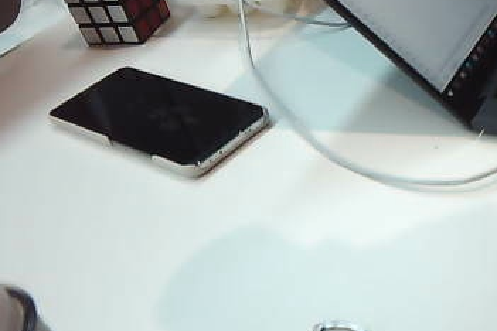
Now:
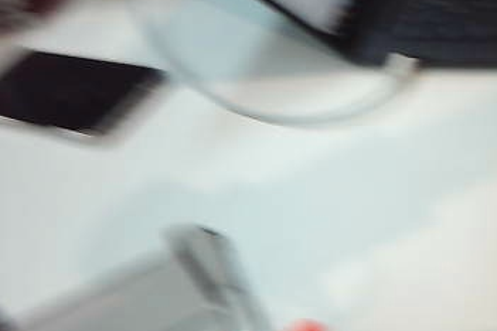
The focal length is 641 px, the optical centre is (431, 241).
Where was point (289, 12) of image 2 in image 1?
[414, 66]
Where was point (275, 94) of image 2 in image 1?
[382, 149]
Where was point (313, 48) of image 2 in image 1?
[427, 108]
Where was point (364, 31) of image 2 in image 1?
[486, 96]
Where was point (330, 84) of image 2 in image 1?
[443, 146]
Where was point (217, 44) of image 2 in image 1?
[322, 88]
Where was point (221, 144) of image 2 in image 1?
[321, 196]
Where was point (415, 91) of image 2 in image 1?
out of view
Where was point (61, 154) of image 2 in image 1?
[147, 182]
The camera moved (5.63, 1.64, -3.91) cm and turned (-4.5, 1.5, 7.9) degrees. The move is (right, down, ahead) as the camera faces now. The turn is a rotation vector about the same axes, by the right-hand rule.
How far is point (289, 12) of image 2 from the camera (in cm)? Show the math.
Match in image 1: (414, 66)
Lens distortion: small
With the camera's turn undone = (414, 66) rotated by (4.5, -1.5, -7.9) degrees = (369, 16)
Parallax in x = 369 - 289 = 80 px
Pixels from centre = 369 - 431 = -62 px
Depth = (focal length * move right - pixels from centre * move ahead) / parallax = (641 * 5.63 - (-62) * (-3.91)) / 80 = (3608.83 - 242.42) / 80 = 3366.41 / 80 = 42.1 cm
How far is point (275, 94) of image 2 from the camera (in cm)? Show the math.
Match in image 1: (382, 149)
Lens distortion: small
With the camera's turn undone = (382, 149) rotated by (4.5, -1.5, -7.9) degrees = (348, 106)
Parallax in x = 348 - 275 = 73 px
Pixels from centre = 348 - 431 = -83 px
Depth = (focal length * move right - pixels from centre * move ahead) / parallax = (641 * 5.63 - (-83) * (-3.91)) / 73 = (3608.83 - 324.53) / 73 = 3284.3 / 73 = 45.0 cm
